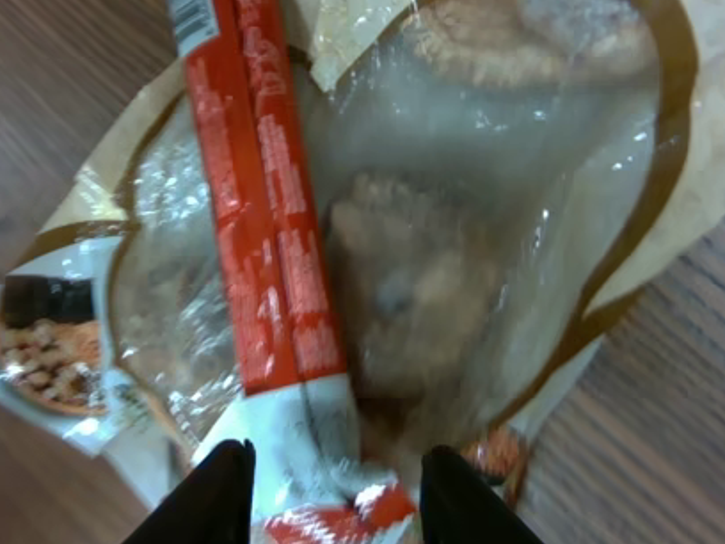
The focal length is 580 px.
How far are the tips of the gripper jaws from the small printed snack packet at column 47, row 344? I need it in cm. About 9.8 centimeters from the small printed snack packet at column 47, row 344.
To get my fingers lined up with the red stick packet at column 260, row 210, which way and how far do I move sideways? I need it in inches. 0.7 inches to the left, roughly.
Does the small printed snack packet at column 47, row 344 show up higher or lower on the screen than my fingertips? The small printed snack packet at column 47, row 344 is higher in the frame.
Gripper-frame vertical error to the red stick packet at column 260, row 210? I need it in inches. The up/down offset of the red stick packet at column 260, row 210 from the tool axis, in gripper coordinates, is 1.2 inches up.
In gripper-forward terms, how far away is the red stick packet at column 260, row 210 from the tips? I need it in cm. Roughly 4.4 centimeters.
